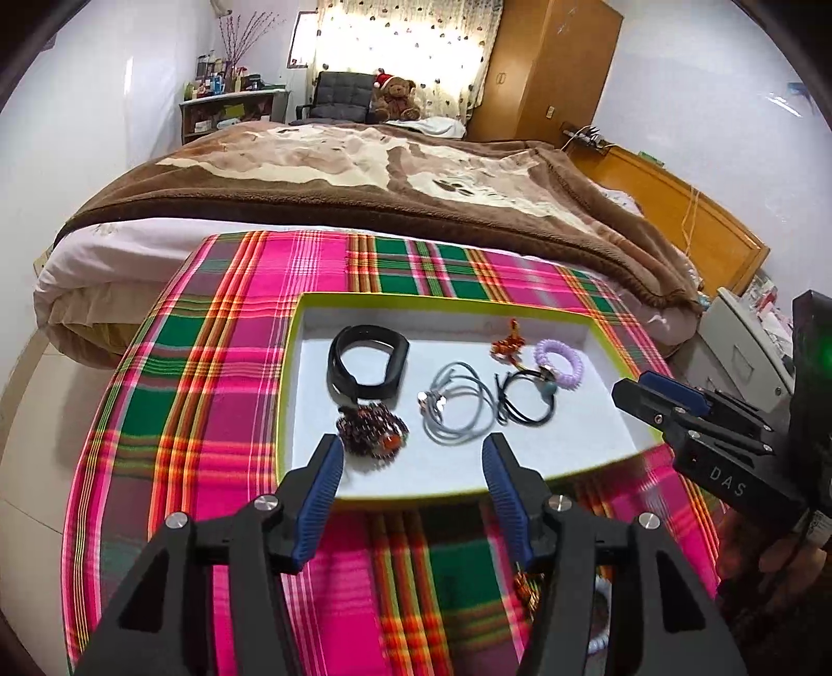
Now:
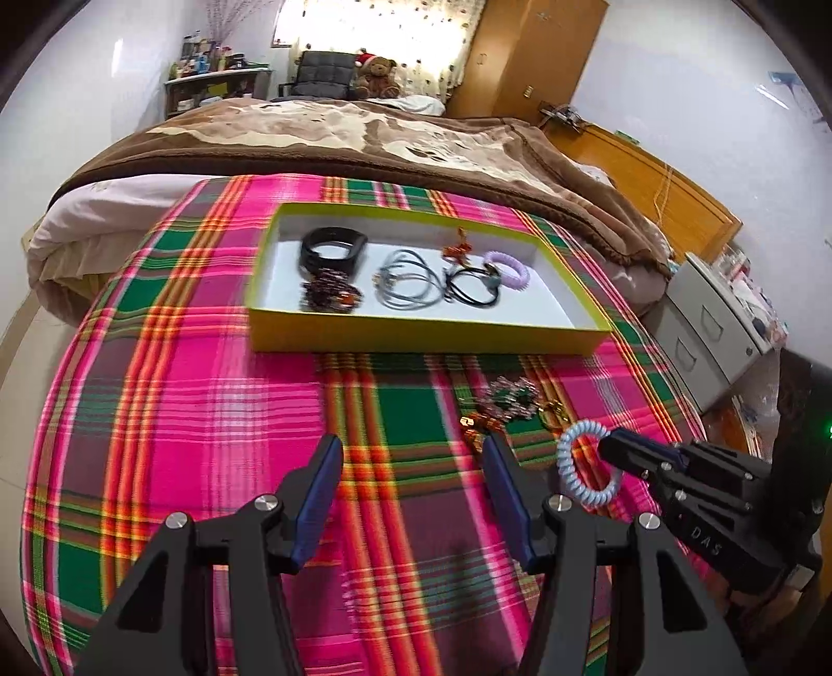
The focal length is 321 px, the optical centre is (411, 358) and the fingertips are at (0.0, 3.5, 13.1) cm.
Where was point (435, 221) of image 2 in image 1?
[483, 308]
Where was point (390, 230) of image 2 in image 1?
[433, 324]
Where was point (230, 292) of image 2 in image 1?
[251, 421]
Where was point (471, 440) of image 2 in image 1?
[524, 596]
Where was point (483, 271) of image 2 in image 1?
[537, 373]
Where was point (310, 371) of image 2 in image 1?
[355, 536]
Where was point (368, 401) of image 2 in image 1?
[420, 568]
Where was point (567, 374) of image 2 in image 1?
[618, 492]
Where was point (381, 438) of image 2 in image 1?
[434, 605]
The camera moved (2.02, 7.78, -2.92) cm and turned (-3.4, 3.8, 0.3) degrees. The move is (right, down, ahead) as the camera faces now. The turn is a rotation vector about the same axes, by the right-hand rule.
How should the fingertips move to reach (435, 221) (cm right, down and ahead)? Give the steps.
Same point in image 1: (483, 308)
Lens distortion: too large to triangulate
Depth ~ 29.5 cm
Right of the camera ~ 2.4 cm
Down from the camera ~ -13.5 cm
Offset = (right, down, depth) - fingertips = (2.4, -13.5, 29.5) - (0.0, 3.5, 13.1) = (2.4, -17.0, 16.4) cm
Would closing now pinch that exact spot? no
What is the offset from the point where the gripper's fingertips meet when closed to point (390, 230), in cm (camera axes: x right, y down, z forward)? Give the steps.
Same point in image 1: (433, 324)
Lens distortion: too large to triangulate
Depth ~ 29.0 cm
Right of the camera ~ -2.0 cm
Down from the camera ~ -12.2 cm
Offset = (right, down, depth) - fingertips = (-2.0, -12.2, 29.0) - (0.0, 3.5, 13.1) = (-2.0, -15.7, 15.9) cm
Would closing now pinch that exact spot? no
